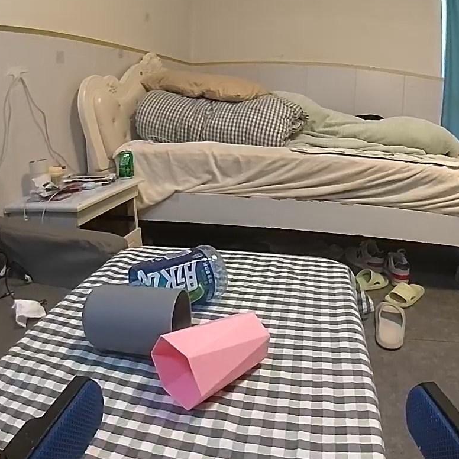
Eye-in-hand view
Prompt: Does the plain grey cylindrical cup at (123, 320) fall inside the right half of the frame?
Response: no

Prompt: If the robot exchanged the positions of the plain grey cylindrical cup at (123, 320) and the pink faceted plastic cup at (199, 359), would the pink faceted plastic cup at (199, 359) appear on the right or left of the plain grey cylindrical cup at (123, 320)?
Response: left

